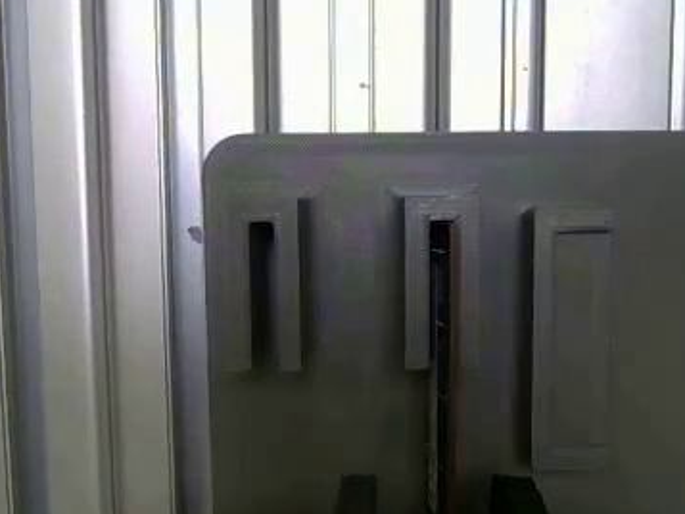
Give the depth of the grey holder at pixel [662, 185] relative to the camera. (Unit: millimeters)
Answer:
Depth: 168 mm.
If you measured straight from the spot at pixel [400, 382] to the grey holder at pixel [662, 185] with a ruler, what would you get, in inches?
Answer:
They're about 2.9 in apart.
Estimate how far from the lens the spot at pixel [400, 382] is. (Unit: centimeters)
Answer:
It's 17.2 cm away.
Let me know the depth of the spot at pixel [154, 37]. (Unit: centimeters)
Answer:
Maybe 17.8 cm.
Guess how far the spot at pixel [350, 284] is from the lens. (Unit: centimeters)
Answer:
Roughly 17.1 cm.
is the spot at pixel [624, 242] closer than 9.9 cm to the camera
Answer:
No
